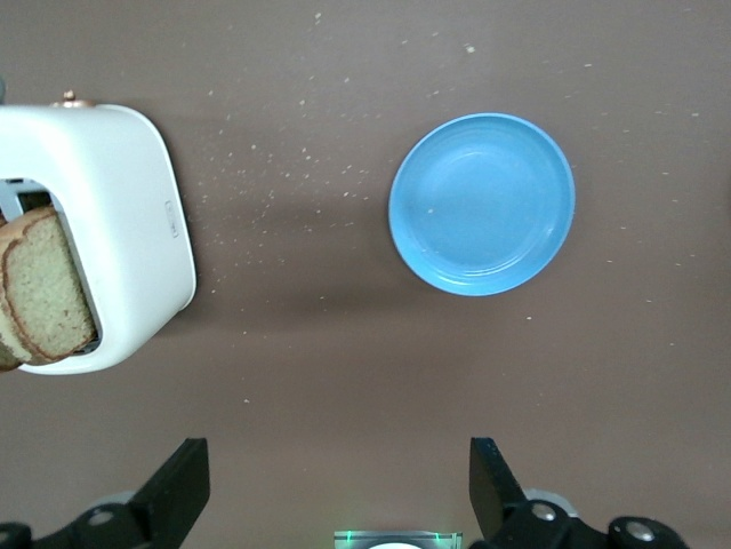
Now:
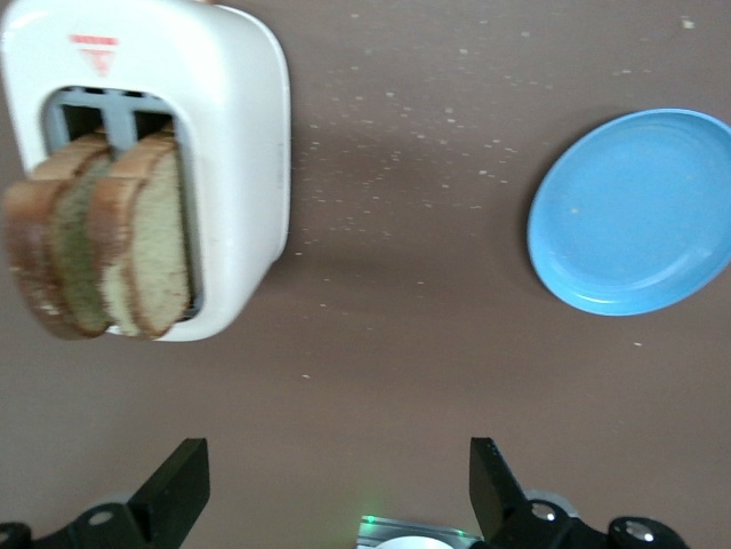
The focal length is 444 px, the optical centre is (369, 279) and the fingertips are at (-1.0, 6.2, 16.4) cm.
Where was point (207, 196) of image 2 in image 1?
[84, 247]
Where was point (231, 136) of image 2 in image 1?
[96, 199]
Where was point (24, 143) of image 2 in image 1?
out of view
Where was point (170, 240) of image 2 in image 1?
[59, 285]
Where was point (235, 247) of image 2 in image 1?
[122, 283]
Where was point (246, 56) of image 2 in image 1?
[105, 138]
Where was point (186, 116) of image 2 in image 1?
[55, 189]
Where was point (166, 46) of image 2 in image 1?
[28, 142]
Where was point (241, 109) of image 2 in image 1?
[104, 178]
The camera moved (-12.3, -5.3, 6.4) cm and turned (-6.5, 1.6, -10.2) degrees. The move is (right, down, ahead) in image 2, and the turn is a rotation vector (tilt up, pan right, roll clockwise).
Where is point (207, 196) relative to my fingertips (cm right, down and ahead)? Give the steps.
In image 1: (84, 247)
Lens distortion: small
Corrected for the turn = (84, 247) rotated by (6.5, -1.6, 10.2) degrees = (75, 141)
Shift in x = 75 − 207 = -132 px
Pixels from centre = 75 − 369 = -294 px
Depth = (focal length × move right − pixels from centre × move ahead) / shift = (444 × (-12.3) − (-294) × 6.4) / (-132) = (-5461.2 − (-1881.6)) / (-132) = -3579.6 / (-132) = 27.1 cm
Right of the camera = (x − centre x) × depth / focal length = (207 − 369) × 27.1 / 444 = -9.9 cm
Down from the camera = (y − centre y) × depth / focal length = (196 − 279) × 27.1 / 444 = -5.1 cm
Offset = (right, down, depth) − fingertips = (-9.9, -5.1, 27.1) − (-1.0, 6.2, 16.4) = (-8.9, -11.3, 10.7) cm
Would closing now pinch that exact spot? no
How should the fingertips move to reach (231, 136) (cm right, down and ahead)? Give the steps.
In image 1: (96, 199)
Lens distortion: small
Corrected for the turn = (96, 199) rotated by (6.5, -1.6, 10.2) degrees = (93, 93)
Shift in x = 93 − 231 = -138 px
Pixels from centre = 93 − 369 = -276 px
Depth = (focal length × move right − pixels from centre × move ahead) / shift = (444 × (-12.3) − (-276) × 6.4) / (-138) = (-5461.2 − (-1766.4)) / (-138) = -3694.8 / (-138) = 26.8 cm
Right of the camera = (x − centre x) × depth / focal length = (231 − 369) × 26.8 / 444 = -8.3 cm
Down from the camera = (y − centre y) × depth / focal length = (136 − 279) × 26.8 / 444 = -8.6 cm
Offset = (right, down, depth) − fingertips = (-8.3, -8.6, 26.8) − (-1.0, 6.2, 16.4) = (-7.3, -14.8, 10.4) cm
Would closing now pinch that exact spot? no
